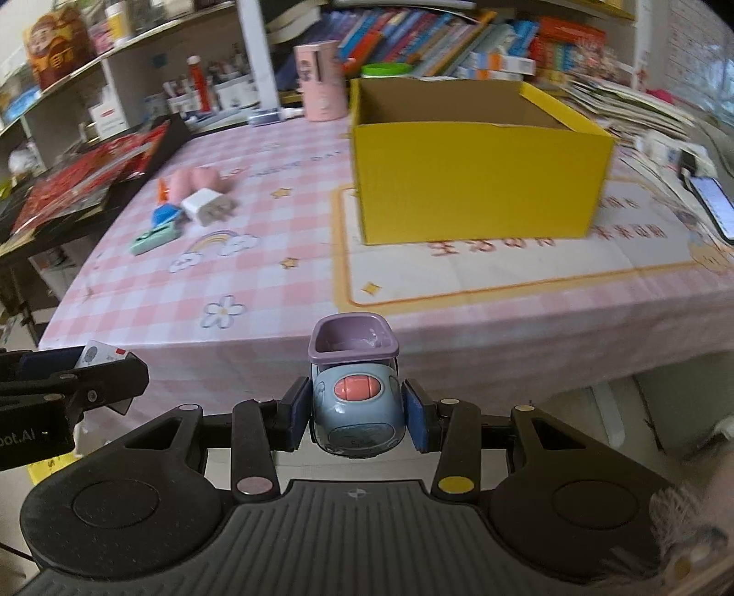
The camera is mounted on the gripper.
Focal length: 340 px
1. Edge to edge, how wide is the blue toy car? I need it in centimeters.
Something like 3.1 centimetres.
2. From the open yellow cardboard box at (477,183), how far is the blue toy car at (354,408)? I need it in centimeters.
roughly 23.0 centimetres
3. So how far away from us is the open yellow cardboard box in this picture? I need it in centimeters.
Maybe 26.3 centimetres.
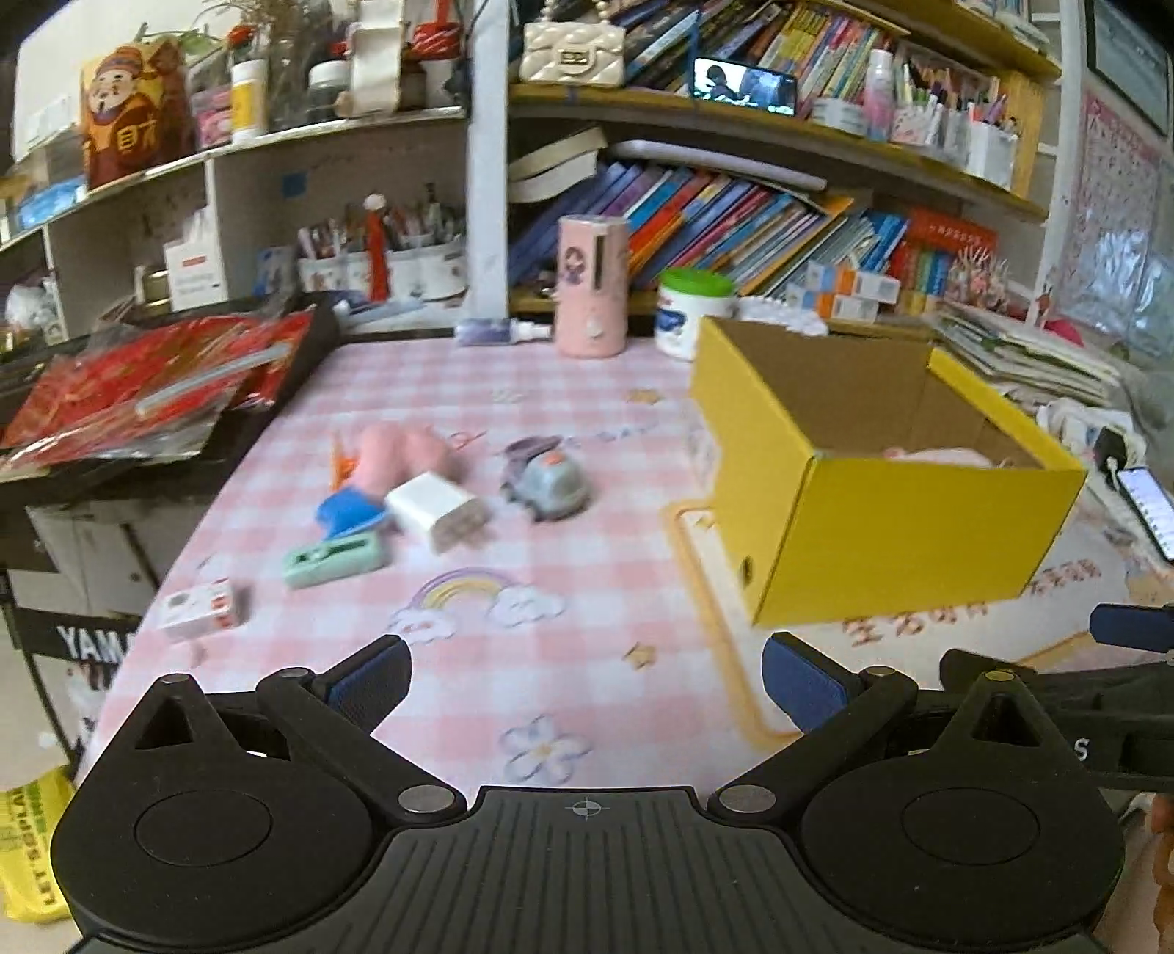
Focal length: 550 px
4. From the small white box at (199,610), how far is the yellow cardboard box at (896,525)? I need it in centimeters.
roughly 40.7 centimetres
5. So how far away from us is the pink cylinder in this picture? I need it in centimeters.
Maybe 57.7 centimetres.
